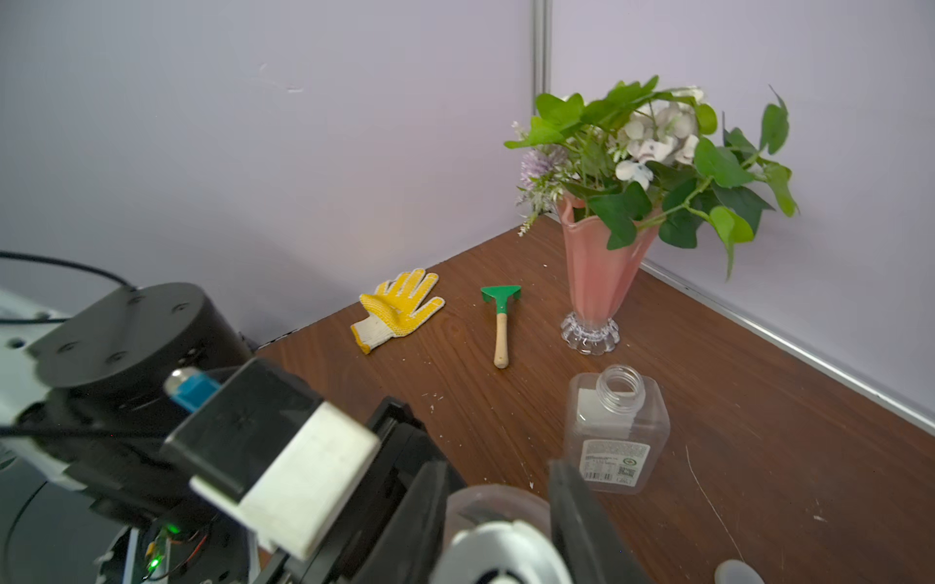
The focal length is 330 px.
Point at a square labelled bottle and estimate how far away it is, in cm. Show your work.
Position in the image: (618, 416)
Edges: (566, 425), (669, 432)
Size in pixels = √((669 − 566)² + (432 − 425)²) = 103 px
True size ≈ 9.6 cm
Depth = focal length × true size / size in pixels = 330 × 9.6 / 103 = 30.8 cm
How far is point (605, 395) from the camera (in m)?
0.293
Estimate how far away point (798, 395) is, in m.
0.452
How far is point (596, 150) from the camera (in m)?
0.340
